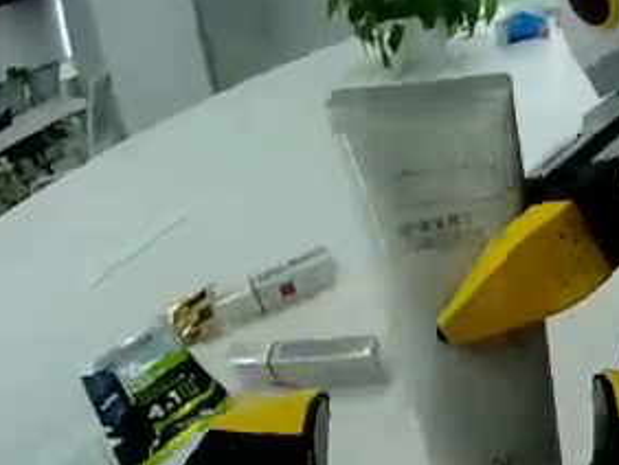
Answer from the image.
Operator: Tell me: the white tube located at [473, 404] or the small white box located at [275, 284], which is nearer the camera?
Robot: The white tube.
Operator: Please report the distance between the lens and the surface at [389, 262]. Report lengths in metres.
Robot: 0.135 m.
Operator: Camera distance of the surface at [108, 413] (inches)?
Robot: 14.7 in.
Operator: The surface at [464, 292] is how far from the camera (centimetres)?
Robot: 12.1 cm.
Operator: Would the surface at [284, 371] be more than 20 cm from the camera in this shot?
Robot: Yes.
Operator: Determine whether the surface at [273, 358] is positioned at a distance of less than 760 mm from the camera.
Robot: Yes.
